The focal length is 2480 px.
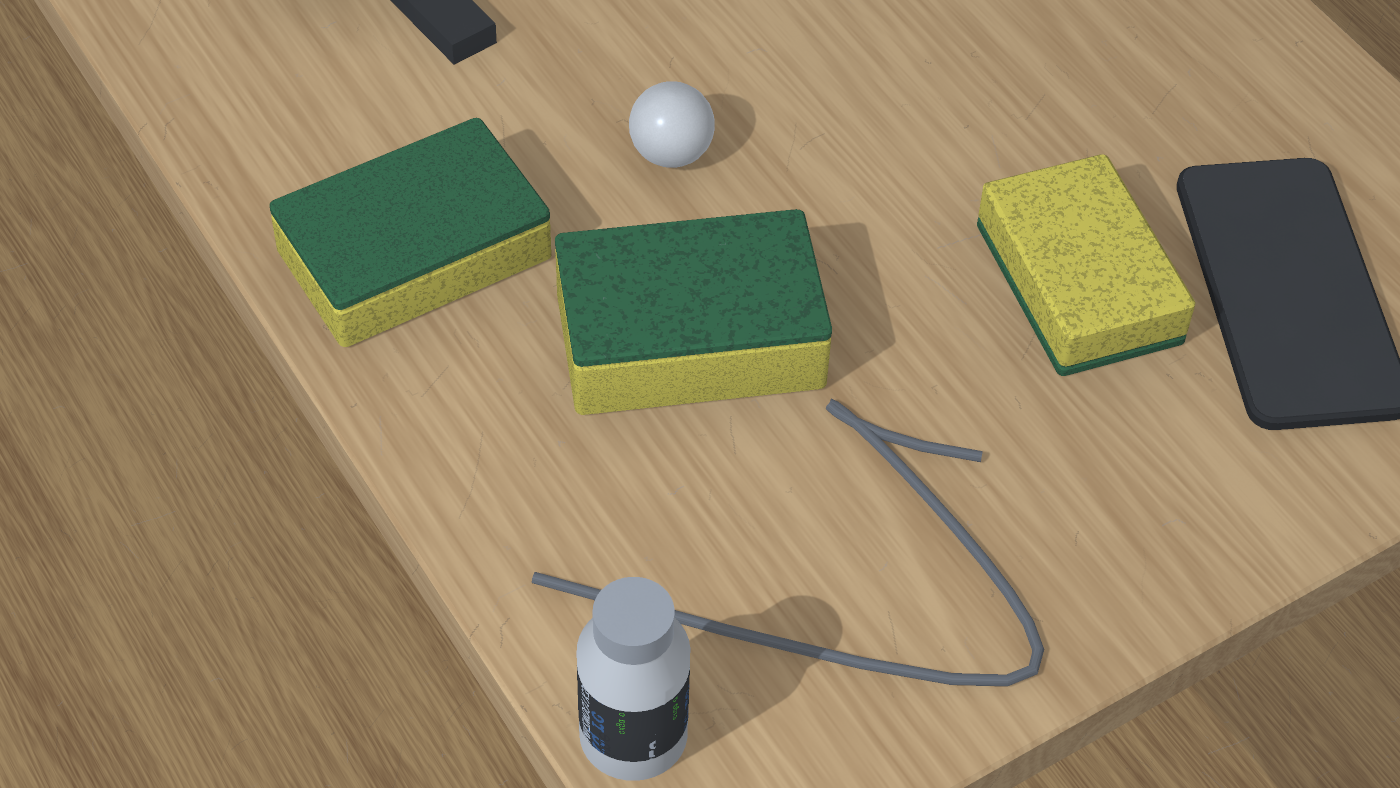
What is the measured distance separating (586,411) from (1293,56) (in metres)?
0.409

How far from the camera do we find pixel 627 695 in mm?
915

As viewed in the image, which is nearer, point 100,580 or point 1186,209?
point 1186,209

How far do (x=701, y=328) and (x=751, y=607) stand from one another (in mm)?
123

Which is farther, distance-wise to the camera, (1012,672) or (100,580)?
(100,580)

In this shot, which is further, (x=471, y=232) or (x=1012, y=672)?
(x=471, y=232)

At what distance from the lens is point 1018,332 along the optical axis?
3.629 ft

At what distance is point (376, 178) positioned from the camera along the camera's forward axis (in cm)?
111.0

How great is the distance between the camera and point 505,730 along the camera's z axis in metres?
1.904

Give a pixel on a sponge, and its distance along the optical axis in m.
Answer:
(411,231), 1.092 m

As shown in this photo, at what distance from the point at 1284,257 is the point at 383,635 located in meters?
1.007

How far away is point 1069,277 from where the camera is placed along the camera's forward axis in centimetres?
108.8

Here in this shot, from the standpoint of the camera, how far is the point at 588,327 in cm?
105.0

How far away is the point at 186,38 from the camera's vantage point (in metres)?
1.208

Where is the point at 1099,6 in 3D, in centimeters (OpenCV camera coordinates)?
(19.9, -19.3, 123.5)

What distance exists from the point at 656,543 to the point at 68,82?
4.747ft

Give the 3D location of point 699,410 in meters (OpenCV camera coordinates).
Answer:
(0.000, 0.007, 1.076)

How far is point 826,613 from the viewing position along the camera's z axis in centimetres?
101.3
